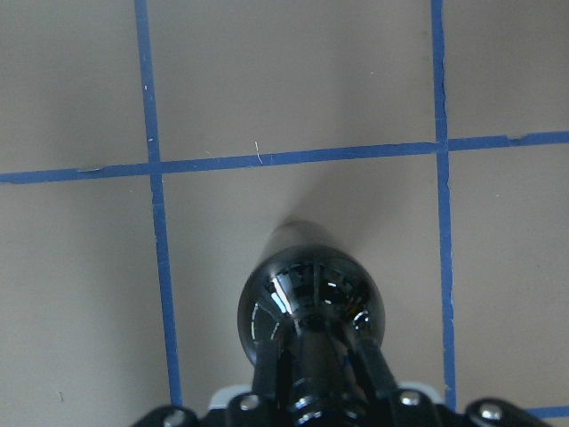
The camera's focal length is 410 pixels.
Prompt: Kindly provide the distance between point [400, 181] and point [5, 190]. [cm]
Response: Roughly 34.0cm in a straight line.

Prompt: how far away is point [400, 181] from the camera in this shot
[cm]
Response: Looks like 34.6cm.

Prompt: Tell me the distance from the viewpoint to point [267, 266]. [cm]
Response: Depth: 20.7cm.

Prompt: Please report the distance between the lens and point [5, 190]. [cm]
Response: Maybe 35.4cm.

